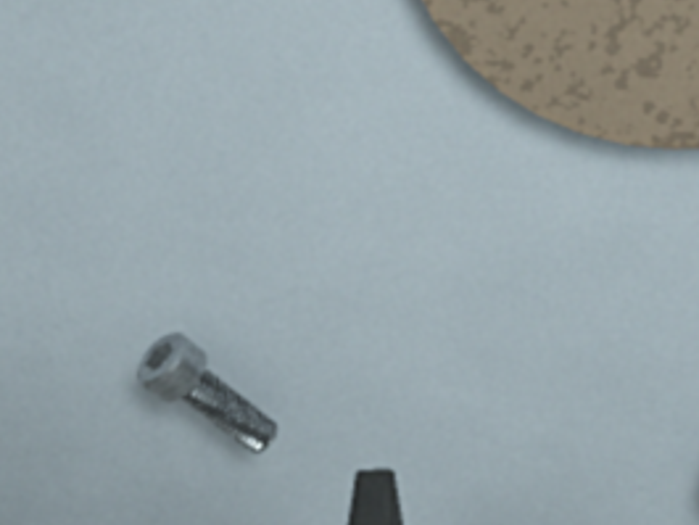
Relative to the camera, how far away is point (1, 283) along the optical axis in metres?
0.233

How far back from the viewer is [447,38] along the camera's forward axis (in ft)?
0.615

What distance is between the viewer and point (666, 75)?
184mm

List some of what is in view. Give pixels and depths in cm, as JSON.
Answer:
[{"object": "bolt", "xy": [207, 391], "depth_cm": 23.9}]

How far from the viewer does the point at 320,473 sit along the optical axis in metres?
0.271

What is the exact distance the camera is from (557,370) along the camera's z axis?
0.242 m

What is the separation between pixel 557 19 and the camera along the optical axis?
179mm

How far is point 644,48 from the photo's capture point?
0.181m

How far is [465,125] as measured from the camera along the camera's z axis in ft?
0.654
